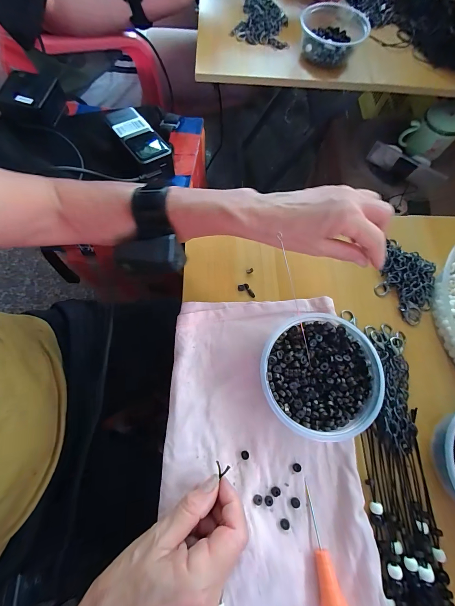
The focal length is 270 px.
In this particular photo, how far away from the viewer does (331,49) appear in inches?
17.76

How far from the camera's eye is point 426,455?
26.7cm

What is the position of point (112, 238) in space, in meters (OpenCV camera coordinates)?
(-0.124, -0.070, 0.296)

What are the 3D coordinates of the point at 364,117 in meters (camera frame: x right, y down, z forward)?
(0.311, -0.420, 0.620)

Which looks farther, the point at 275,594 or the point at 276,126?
the point at 276,126

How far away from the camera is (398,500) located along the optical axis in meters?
0.252

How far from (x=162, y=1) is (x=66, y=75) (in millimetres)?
249

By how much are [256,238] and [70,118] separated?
1.452 feet

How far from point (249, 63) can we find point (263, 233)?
410mm

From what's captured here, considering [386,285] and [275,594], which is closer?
[275,594]

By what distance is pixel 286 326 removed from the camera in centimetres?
26.5

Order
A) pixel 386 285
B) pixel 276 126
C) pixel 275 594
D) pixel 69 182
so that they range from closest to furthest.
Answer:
pixel 275 594 → pixel 69 182 → pixel 386 285 → pixel 276 126

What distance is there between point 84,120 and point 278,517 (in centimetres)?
63.0

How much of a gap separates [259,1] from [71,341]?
697mm

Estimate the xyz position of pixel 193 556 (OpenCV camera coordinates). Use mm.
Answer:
(-24, 179, 194)

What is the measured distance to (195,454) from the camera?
261 millimetres

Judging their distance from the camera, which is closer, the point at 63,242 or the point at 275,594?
the point at 275,594

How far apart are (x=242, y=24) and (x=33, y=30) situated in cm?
35.2

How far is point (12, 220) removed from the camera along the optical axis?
0.239 metres

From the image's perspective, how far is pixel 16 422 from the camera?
300 mm

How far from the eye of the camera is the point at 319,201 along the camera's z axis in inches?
9.60

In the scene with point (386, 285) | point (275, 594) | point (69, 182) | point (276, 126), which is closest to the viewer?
point (275, 594)

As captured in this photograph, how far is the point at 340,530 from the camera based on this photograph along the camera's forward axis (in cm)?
24.2
